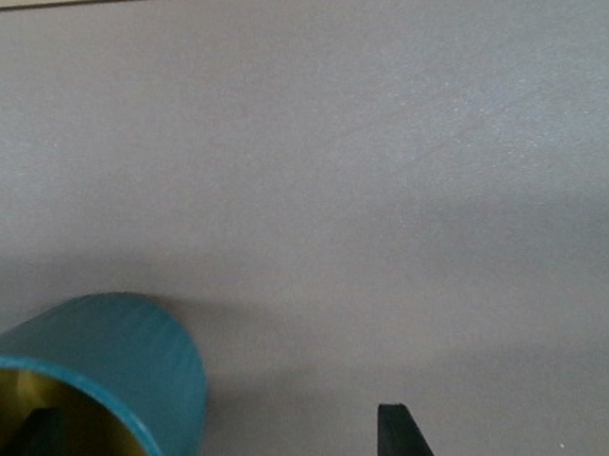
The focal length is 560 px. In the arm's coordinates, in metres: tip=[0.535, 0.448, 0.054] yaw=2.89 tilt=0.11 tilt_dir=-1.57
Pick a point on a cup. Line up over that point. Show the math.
Cup: pixel (135, 364)
Going straight down, the gripper lands at: (233, 367)
Offset right in the picture ~ -0.021 m
Offset up in the picture ~ 0.020 m
Picture right, in the arm's axes = (cos(yaw), sin(yaw)) = (cos(2.89), sin(2.89)) = (-0.969, 0.249)
Picture up, in the arm's axes = (-sin(yaw), cos(yaw)) = (-0.249, -0.969)
Move = offset right * picture right + offset up * picture up = -0.021 * (-0.969, 0.249) + 0.020 * (-0.249, -0.969) = (0.015, -0.025) m
Target = tip + move = (0.535, 0.448) + (0.015, -0.025) = (0.550, 0.423) m
Length of the move = sqrt(0.015**2 + (-0.025)**2) = 0.029 m
Lined up before the move (within 0.02 m)? 0.029 >= 0.02, so no
